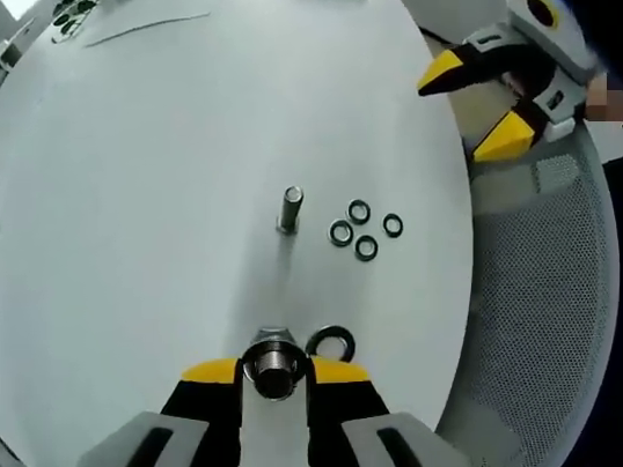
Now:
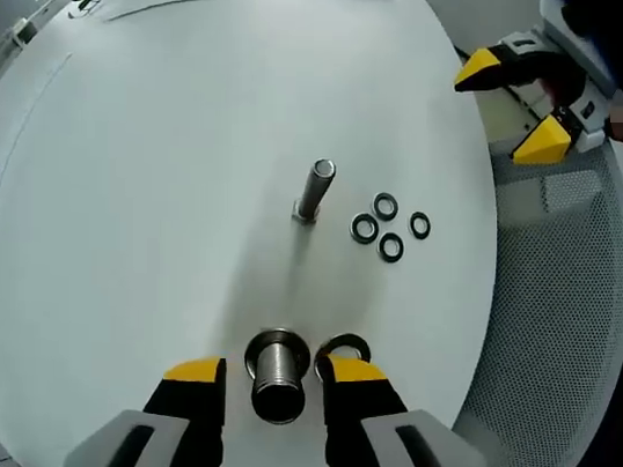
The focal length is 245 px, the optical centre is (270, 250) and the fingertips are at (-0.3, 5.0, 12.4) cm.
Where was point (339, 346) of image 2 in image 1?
[326, 337]
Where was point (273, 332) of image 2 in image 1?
[271, 342]
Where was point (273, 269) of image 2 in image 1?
[264, 276]
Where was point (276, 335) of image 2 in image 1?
[274, 345]
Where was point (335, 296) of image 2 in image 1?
[319, 295]
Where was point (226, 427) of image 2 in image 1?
[242, 428]
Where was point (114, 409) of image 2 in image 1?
[133, 415]
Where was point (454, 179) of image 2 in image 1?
[425, 179]
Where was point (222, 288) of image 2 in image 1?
[223, 296]
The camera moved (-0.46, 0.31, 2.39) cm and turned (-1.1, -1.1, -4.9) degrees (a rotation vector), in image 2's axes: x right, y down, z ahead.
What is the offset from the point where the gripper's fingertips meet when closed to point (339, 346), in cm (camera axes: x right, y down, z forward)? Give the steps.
In image 1: (326, 337)
Lens distortion: too large to triangulate
Depth ≈ 13.9 cm
Right of the camera ≈ 4.3 cm
Down from the camera ≈ 6.0 cm
From the fingertips = (right, down, depth) - fingertips = (4.3, 6.0, 13.9) - (-0.3, 5.0, 12.4) = (4.6, 1.0, 1.5) cm
Between the fingers? maybe
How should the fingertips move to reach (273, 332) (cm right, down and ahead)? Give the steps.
In image 1: (271, 342)
Lens distortion: small
Corrected for the turn = (271, 342) rotated by (1.1, 1.1, 4.9) degrees = (268, 337)
Parallax in x = 268 - 273 = -5 px, too small to triangulate
Depth ≈ 13.1 cm
Right of the camera ≈ 0.2 cm
Down from the camera ≈ 4.6 cm
From the fingertips = (right, down, depth) - fingertips = (0.2, 4.6, 13.1) - (-0.3, 5.0, 12.4) = (0.5, -0.4, 0.7) cm
Between the fingers? maybe
